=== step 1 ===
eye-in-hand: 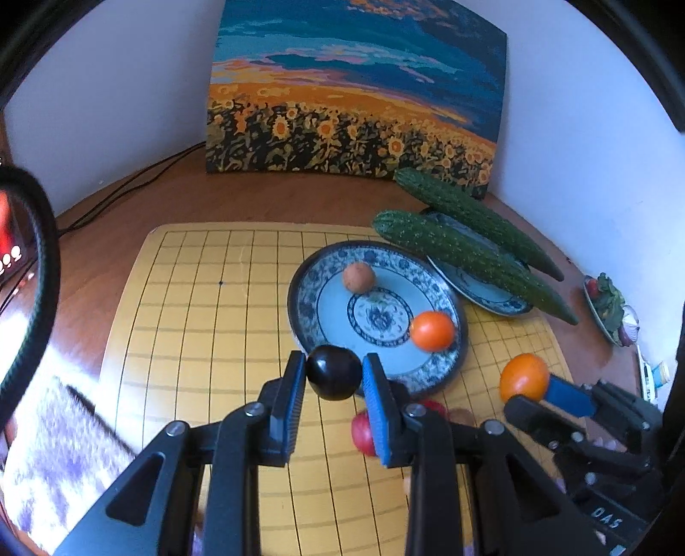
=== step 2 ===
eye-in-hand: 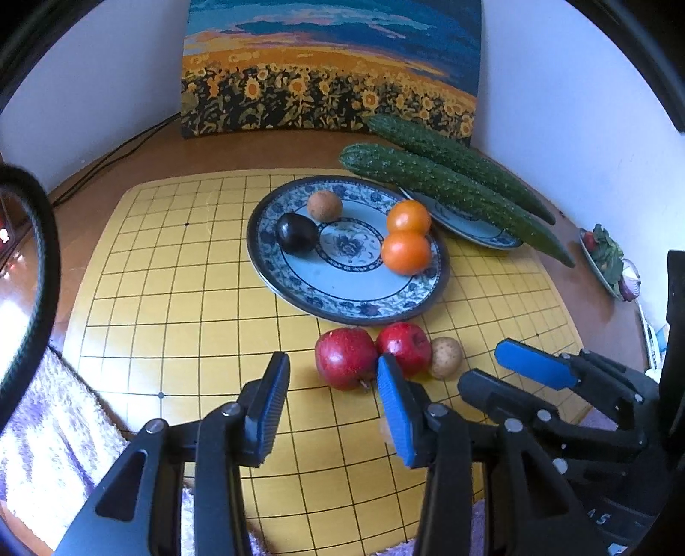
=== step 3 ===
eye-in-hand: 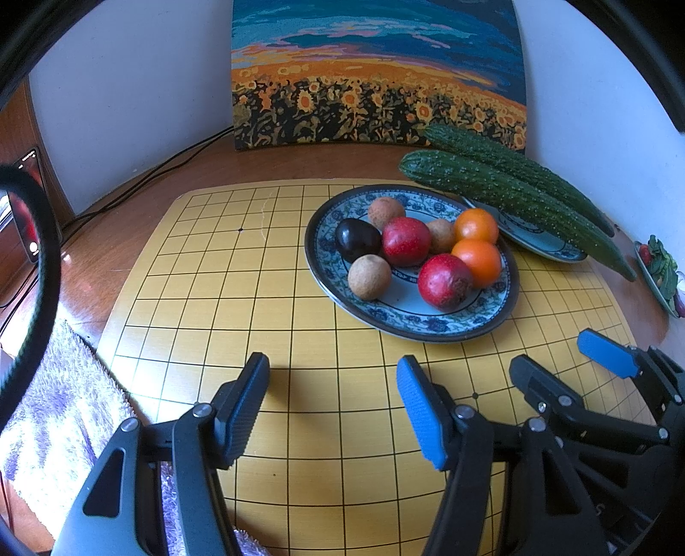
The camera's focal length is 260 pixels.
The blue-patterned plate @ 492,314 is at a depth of 0.130 m.
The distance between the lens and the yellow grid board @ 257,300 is 0.151 m.
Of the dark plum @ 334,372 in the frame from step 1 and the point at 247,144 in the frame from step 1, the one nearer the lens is the dark plum @ 334,372 in the frame from step 1.
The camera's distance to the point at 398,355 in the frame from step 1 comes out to 0.184 m.
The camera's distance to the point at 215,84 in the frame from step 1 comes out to 0.237 m.
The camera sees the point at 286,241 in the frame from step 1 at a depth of 0.241 m.
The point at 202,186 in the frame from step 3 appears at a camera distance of 0.254 m.
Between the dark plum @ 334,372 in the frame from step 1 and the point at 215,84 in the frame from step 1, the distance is 0.365 m.
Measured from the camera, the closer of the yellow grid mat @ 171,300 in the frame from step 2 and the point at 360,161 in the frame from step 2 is the yellow grid mat @ 171,300 in the frame from step 2.
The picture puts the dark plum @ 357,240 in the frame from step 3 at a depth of 0.147 m.
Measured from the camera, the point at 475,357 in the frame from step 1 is 0.199 m away.
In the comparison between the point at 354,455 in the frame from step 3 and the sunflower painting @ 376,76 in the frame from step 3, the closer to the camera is the point at 354,455 in the frame from step 3.
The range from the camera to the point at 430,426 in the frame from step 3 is 0.071 m.
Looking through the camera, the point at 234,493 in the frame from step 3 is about 0.084 m away.
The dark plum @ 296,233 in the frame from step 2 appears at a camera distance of 0.158 m.
